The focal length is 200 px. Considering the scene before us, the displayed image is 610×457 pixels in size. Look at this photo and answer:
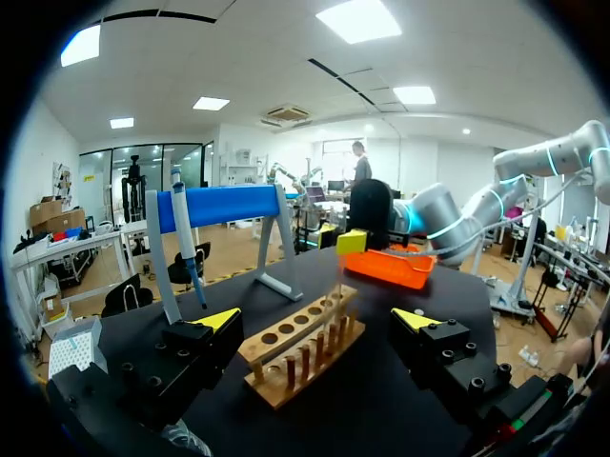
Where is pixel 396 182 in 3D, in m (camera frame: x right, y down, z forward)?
(2.136, -1.491, 4.923)

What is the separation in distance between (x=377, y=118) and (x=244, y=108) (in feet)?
8.852

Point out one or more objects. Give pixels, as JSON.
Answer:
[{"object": "rack", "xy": [300, 344]}]

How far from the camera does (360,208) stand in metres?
0.320

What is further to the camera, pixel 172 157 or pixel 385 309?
pixel 172 157

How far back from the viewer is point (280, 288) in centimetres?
50.2

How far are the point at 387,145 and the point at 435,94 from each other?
274.6 centimetres

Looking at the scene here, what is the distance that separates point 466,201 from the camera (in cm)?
384.3

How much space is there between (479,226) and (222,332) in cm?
50.9

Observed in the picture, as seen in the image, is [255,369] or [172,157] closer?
[255,369]

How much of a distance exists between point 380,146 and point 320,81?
10.327 feet

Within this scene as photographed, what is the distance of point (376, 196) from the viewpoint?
12.01 inches

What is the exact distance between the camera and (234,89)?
241.8 centimetres

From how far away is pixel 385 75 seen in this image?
1952 millimetres

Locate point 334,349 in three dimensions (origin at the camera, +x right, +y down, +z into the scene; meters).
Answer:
(0.031, 0.183, 0.296)

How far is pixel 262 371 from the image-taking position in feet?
0.741

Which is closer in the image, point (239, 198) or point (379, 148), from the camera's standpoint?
point (239, 198)

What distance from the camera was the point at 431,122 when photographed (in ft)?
10.196
